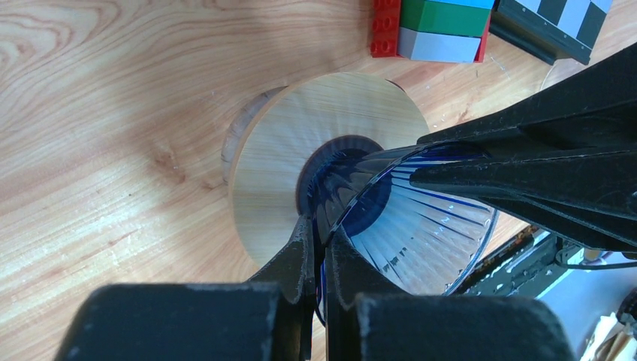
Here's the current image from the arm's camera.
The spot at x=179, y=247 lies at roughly 0.252 metres from the camera.
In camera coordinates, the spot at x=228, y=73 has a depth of 0.229 metres.
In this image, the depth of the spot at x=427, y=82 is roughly 0.306 metres.
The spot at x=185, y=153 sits 0.233 metres from the camera.
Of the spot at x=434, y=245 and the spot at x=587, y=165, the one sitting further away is the spot at x=434, y=245.
